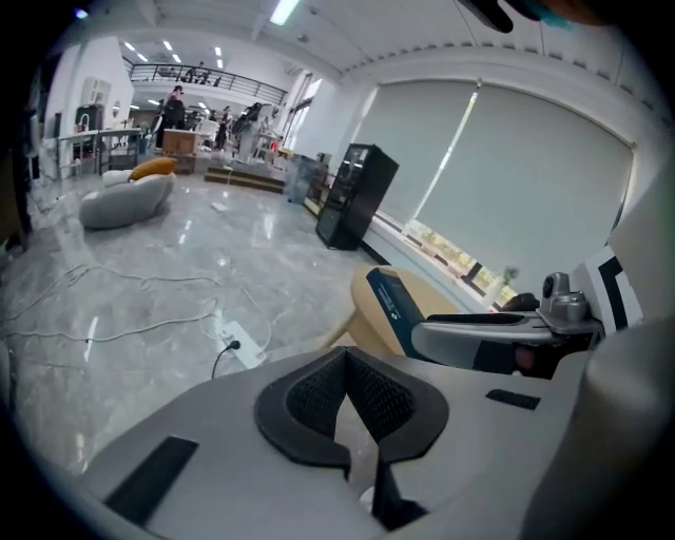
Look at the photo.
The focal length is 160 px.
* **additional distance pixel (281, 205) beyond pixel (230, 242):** 4 ft
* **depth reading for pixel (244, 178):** 8 ft
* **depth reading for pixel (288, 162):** 9 ft
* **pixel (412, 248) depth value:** 5 ft
